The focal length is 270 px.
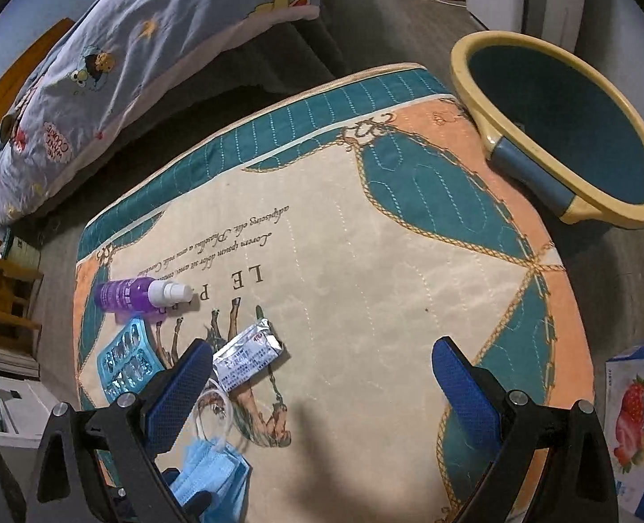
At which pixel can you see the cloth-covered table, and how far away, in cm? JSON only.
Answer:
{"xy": [393, 265], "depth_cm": 16.8}

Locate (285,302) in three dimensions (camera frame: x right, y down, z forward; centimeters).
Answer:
(-2.4, 2.7, 18.1)

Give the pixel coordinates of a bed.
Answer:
(125, 65)

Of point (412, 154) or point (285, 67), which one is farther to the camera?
point (285, 67)

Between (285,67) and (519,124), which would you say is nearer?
(519,124)

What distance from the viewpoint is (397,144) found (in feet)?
0.636

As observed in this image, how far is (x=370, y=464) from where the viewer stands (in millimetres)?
130

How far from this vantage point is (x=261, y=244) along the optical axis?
0.201m

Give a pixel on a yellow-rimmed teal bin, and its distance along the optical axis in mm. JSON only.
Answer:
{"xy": [461, 60], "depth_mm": 172}

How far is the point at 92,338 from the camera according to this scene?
230mm

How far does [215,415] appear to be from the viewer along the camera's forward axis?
0.550ft

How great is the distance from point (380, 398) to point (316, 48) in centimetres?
52.4

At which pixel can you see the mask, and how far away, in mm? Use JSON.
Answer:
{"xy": [209, 479], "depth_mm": 128}

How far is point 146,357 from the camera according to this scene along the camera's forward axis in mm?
189

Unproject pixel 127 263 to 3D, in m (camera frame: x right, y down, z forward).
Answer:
(-0.213, 0.001, 0.245)

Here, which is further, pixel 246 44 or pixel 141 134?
pixel 141 134

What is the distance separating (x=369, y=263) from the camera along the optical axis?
0.173m

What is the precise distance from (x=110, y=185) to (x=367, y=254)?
101.9cm

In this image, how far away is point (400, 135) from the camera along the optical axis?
0.196 meters

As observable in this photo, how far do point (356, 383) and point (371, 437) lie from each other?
1.41 inches

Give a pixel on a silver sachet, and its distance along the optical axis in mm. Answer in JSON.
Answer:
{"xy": [248, 361], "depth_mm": 166}

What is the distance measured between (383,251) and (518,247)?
0.303 feet
